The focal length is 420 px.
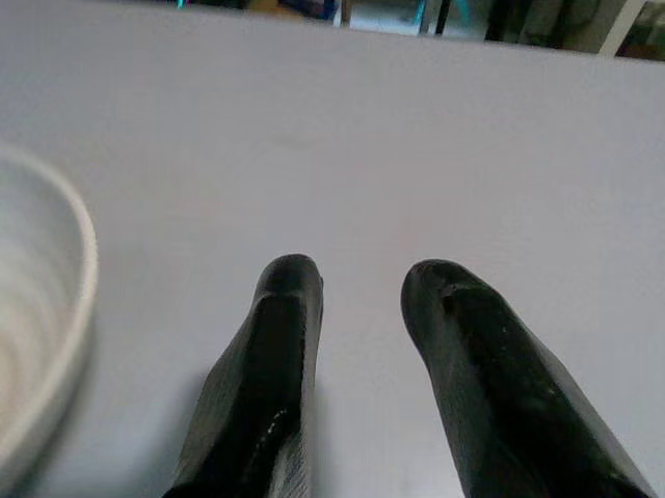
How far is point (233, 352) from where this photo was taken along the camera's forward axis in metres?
0.070

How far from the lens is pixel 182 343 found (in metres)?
0.151

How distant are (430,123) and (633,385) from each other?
181 mm

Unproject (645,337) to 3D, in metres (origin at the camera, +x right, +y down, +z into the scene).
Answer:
(0.130, 0.039, 0.175)

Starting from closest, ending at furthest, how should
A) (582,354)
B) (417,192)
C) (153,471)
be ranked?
(153,471) < (582,354) < (417,192)

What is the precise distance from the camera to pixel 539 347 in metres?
0.069

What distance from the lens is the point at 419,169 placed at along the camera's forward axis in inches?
9.38

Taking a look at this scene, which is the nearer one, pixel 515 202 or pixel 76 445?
pixel 76 445

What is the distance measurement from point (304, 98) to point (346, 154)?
2.47 inches

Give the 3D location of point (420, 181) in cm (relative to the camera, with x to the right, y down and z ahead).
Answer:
(4.8, -3.4, 23.1)

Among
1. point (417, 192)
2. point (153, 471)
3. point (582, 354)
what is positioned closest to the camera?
point (153, 471)

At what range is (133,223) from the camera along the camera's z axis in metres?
0.184

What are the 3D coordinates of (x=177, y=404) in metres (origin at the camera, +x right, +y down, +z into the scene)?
(-0.051, 0.052, 0.137)

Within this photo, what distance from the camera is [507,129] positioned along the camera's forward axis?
0.280 meters

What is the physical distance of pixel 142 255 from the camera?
0.567ft

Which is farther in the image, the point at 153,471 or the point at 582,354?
the point at 582,354

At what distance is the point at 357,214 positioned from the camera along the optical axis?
0.208 metres

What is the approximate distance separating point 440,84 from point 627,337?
21.3 cm

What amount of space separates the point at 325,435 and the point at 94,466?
6.9 centimetres

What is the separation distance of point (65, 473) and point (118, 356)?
0.118 feet

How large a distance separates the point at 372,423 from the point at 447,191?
0.440 ft

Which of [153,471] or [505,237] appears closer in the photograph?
[153,471]

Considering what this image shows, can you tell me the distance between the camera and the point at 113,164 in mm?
210
